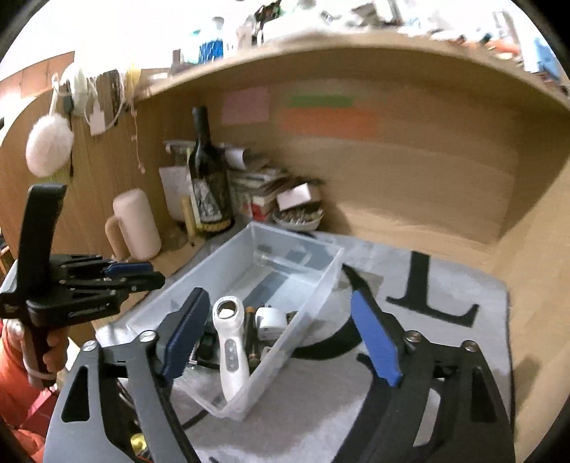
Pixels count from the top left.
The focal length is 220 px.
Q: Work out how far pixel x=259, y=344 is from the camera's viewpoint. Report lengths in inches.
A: 9.6 in
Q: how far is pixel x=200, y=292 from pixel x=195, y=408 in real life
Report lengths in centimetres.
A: 18.5 cm
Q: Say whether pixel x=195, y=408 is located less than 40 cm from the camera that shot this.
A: yes
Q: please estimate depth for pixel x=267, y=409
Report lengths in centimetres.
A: 18.3 cm
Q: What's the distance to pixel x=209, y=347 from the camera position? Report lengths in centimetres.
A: 23.9 cm
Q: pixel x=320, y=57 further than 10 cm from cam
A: yes
